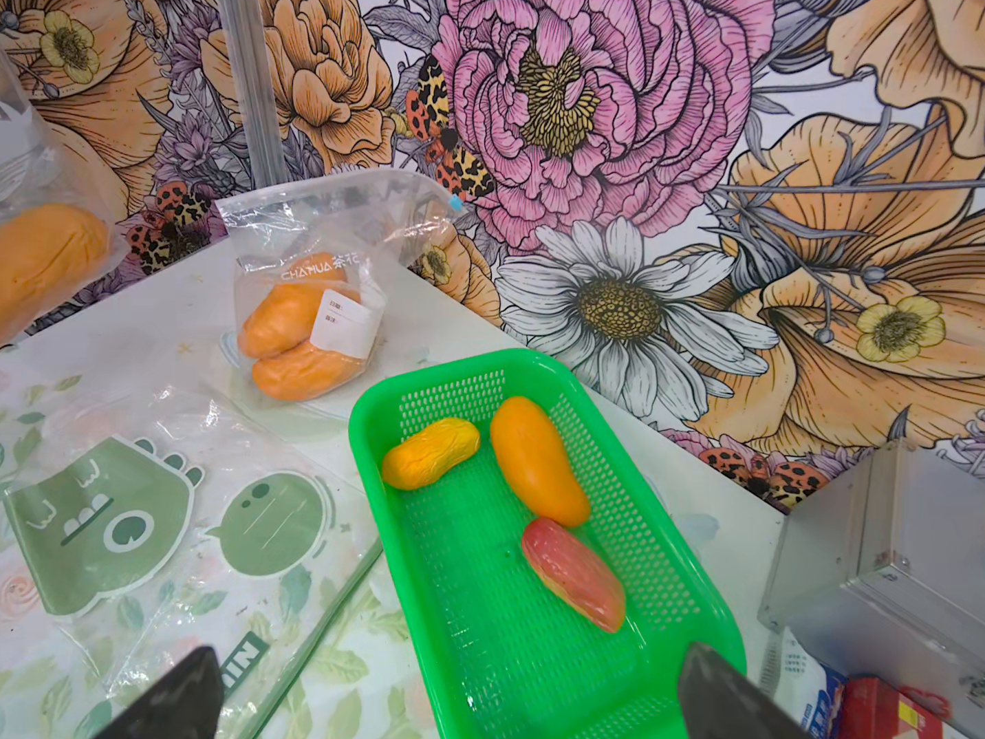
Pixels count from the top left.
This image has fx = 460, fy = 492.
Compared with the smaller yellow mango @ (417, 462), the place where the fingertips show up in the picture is lower.
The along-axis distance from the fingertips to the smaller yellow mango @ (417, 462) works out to 35.8 cm.
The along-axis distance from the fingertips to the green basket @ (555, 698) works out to 20.6 cm.
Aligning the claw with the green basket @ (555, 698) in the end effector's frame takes 9.6 cm right and 33.1 cm down.
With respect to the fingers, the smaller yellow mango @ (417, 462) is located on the left.
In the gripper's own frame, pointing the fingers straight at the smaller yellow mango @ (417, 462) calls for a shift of 3.8 cm left and 19.3 cm down.
